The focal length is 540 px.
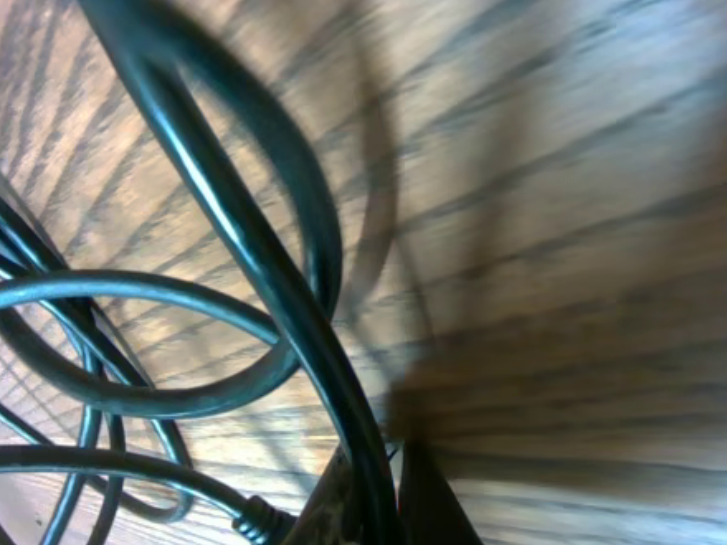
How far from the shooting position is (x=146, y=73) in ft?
0.229

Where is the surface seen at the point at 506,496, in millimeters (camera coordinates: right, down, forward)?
(24, 37, 87)

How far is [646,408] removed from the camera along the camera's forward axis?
0.209 feet

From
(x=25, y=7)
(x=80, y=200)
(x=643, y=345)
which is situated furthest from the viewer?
(x=80, y=200)

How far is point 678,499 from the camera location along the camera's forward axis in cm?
6.8

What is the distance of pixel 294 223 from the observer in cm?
8.2

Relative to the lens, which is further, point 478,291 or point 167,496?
point 167,496

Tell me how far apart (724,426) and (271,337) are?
0.067m

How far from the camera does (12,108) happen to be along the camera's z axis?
0.371 feet

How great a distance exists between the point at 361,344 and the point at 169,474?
72 mm

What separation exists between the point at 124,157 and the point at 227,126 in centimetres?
3.0

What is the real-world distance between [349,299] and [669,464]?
50 millimetres

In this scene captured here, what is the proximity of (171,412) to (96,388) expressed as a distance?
0.022 metres

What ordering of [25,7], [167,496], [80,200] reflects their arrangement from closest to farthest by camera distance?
1. [25,7]
2. [80,200]
3. [167,496]

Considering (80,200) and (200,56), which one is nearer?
(200,56)

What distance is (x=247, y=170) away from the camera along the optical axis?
0.272ft

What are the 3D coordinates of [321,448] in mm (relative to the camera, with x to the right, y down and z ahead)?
(-9, 37, 113)

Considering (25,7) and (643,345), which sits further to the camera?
(25,7)

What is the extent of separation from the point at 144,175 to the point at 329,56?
50 mm

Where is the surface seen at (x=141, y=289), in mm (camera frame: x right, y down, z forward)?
(-40, 3, 99)

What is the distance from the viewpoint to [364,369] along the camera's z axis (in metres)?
0.091

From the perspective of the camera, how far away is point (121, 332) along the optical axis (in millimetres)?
141

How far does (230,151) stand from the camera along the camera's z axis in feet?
0.272
